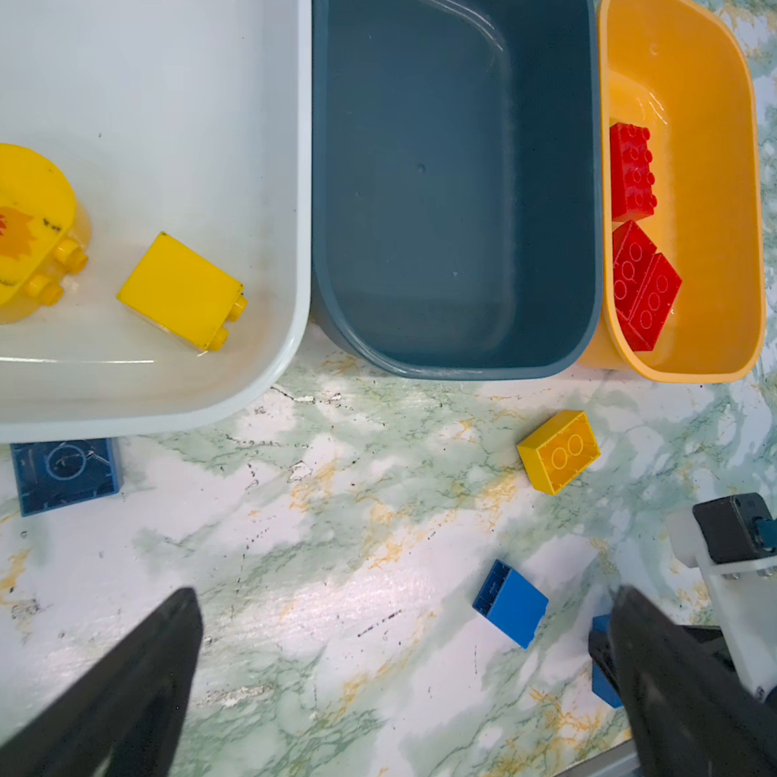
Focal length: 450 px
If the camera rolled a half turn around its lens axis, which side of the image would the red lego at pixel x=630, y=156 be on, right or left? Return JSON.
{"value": "left"}
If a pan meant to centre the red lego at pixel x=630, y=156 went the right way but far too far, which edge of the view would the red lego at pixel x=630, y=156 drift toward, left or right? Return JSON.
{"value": "left"}
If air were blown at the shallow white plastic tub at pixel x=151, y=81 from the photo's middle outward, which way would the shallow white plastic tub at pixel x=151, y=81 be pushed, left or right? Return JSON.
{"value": "left"}
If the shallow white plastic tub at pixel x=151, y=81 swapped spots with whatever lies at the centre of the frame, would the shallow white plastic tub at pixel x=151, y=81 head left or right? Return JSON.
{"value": "right"}
